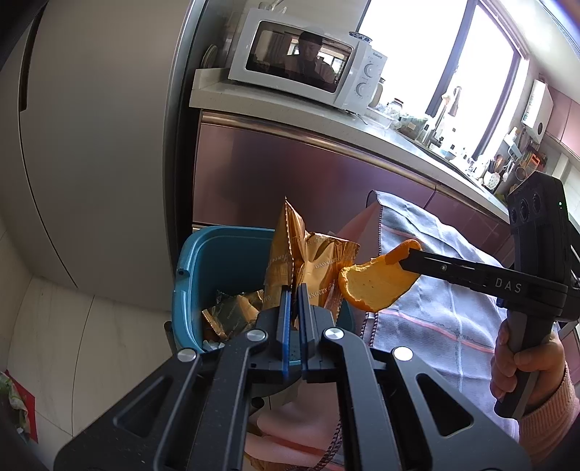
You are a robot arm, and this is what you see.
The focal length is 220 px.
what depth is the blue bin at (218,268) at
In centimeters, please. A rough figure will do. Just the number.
32
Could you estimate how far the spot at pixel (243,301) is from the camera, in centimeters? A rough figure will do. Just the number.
32
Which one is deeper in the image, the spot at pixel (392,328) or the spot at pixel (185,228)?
spot at pixel (185,228)
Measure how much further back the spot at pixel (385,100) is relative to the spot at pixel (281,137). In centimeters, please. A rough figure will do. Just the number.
48
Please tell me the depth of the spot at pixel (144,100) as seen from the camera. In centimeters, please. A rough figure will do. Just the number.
28
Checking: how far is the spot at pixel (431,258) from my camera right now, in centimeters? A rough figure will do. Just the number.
15
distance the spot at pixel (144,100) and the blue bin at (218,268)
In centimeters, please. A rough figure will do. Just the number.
33
